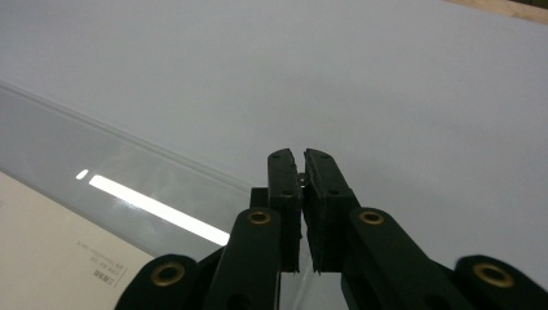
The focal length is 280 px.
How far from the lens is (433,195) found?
0.528 feet

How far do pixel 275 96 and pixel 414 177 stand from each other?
0.102m

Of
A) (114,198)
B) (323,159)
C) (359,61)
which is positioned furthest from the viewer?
(359,61)

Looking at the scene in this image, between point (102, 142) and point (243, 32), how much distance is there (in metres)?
0.133

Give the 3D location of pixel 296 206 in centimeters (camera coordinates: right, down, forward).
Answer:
(0.6, 1.4, 7.9)

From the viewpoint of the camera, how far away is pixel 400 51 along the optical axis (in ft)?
0.719

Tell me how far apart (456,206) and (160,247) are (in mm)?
164

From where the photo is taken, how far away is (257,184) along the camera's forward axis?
0.162m

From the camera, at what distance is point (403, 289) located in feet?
0.161

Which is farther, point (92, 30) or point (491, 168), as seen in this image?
point (92, 30)

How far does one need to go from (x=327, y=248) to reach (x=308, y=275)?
0.066 m

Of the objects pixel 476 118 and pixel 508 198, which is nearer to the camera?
pixel 508 198

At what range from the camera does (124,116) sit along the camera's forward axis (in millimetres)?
183

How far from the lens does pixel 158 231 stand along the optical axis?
14.7 centimetres

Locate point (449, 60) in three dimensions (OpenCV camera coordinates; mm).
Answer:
(136, -73, 216)

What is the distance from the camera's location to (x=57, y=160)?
6.56 inches

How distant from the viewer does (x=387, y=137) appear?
18.0 cm
